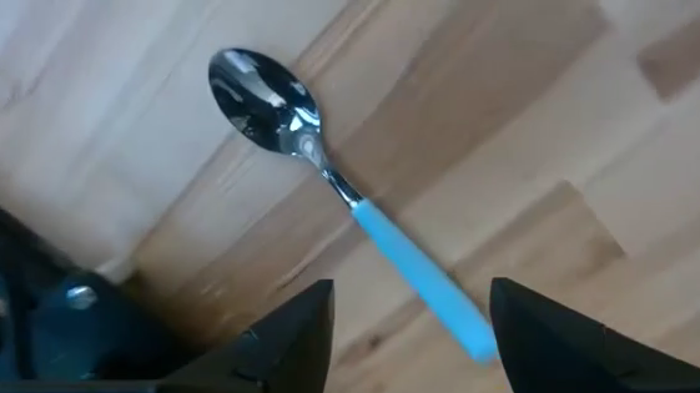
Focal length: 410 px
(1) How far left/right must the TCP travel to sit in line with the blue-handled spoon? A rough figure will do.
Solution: left: 2 cm
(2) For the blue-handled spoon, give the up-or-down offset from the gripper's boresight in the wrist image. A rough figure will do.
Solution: up: 1 cm
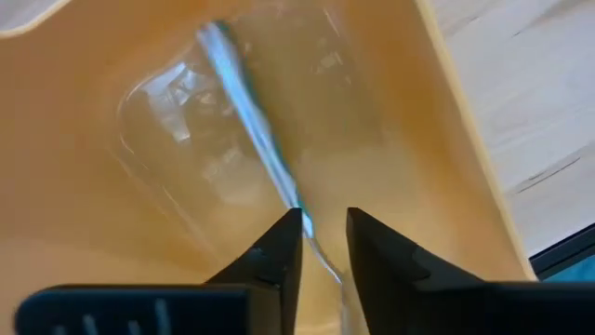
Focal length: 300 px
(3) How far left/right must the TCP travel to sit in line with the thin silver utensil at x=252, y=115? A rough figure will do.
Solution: left: 3 cm
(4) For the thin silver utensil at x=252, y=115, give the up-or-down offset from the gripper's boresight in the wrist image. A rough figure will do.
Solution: up: 3 cm
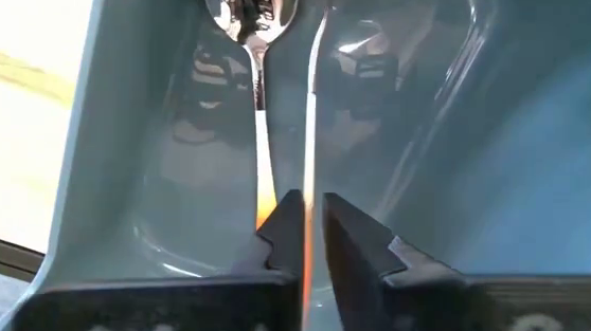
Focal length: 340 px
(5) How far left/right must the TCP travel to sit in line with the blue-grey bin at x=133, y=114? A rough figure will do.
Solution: left: 7 cm
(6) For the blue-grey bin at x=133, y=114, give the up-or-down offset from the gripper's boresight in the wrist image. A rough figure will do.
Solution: up: 2 cm
